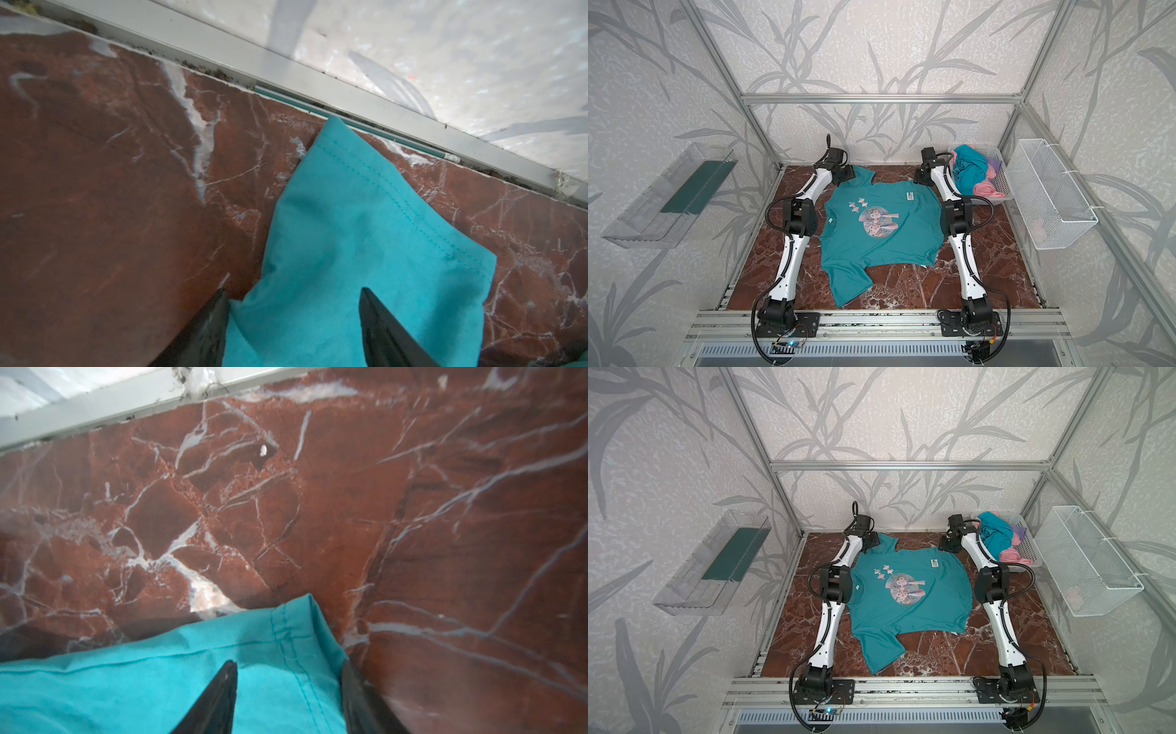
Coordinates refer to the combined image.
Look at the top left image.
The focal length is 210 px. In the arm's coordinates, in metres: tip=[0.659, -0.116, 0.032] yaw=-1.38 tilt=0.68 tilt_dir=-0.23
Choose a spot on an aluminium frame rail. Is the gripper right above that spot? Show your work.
Aluminium frame rail: at (317, 76)
Spot straight below the gripper: (282, 290)
Gap right in the image ≈ 0.029 m
Gap up in the image ≈ 0.128 m
Image right, in the arm's axes = (cos(yaw), sin(yaw)) = (cos(-1.38), sin(-1.38)) = (0.190, -0.982)
Image up, in the arm's axes = (-sin(yaw), cos(yaw)) = (0.982, 0.190)
Move = gap right × image right + gap up × image up = 0.029 × (0.190, -0.982) + 0.128 × (0.982, 0.190) = (0.131, -0.004) m
Target = tip + move = (0.659, -0.116) + (0.131, -0.004) = (0.790, -0.120) m
Length of the move = √(0.131² + (-0.004)²) = 0.131 m
Lined up (within 0.02 m)? 0.131 ≥ 0.02, so no
